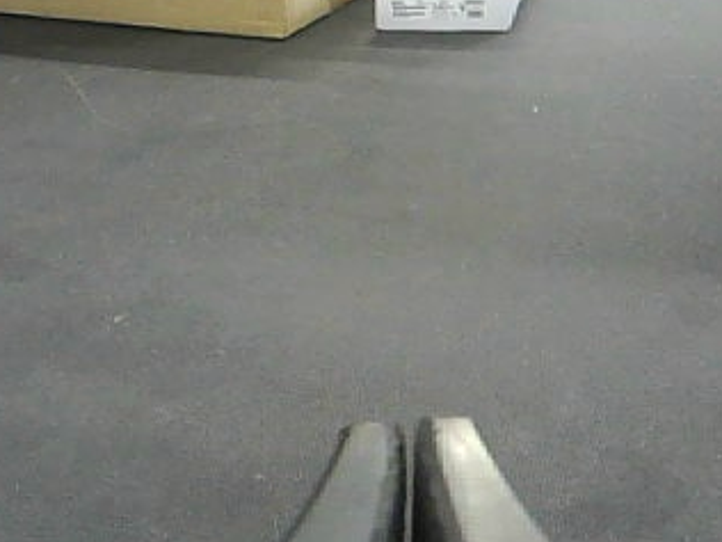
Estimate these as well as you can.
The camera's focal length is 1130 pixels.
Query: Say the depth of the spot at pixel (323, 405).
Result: It's 57.9 cm away.
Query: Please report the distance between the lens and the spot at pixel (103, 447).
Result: Close to 56.2 cm.
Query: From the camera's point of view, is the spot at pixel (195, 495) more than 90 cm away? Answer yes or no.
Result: no
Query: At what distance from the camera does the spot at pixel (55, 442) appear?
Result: Roughly 56.8 cm.
